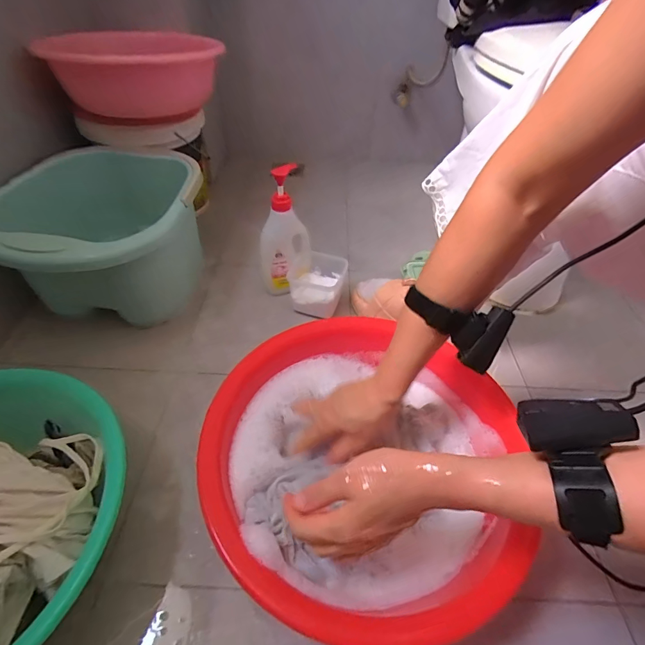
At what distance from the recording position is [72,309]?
68.6 centimetres

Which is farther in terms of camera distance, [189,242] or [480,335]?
[189,242]

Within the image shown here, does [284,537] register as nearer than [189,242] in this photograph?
Yes

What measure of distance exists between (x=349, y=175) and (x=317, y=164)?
11.7 cm

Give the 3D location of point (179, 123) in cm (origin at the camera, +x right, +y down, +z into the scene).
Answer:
(-29.4, -41.1, 77.5)

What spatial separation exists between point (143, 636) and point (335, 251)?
1084mm

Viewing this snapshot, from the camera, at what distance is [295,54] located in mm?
984

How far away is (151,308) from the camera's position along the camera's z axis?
2.322ft

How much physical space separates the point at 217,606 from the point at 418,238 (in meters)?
0.844

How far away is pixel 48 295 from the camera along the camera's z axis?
2.111 feet

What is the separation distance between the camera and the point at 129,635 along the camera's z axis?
403 millimetres

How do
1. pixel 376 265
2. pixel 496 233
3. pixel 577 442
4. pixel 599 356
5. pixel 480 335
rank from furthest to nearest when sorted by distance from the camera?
pixel 376 265
pixel 599 356
pixel 480 335
pixel 496 233
pixel 577 442

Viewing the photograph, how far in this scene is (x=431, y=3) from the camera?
103.2 cm

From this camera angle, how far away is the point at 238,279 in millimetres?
821

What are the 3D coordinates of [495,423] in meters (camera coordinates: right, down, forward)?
(0.218, 0.128, 0.475)

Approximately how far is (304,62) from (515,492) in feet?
3.722

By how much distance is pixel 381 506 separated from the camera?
0.299 meters

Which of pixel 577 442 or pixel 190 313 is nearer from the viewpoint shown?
pixel 577 442

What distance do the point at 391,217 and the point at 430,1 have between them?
60.9 centimetres

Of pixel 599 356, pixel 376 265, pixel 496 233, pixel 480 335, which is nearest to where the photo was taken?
pixel 496 233

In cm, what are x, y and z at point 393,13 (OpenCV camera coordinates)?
(19.0, -82.4, 100.0)

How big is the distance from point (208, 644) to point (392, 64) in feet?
4.602

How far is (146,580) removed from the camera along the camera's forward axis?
435 millimetres
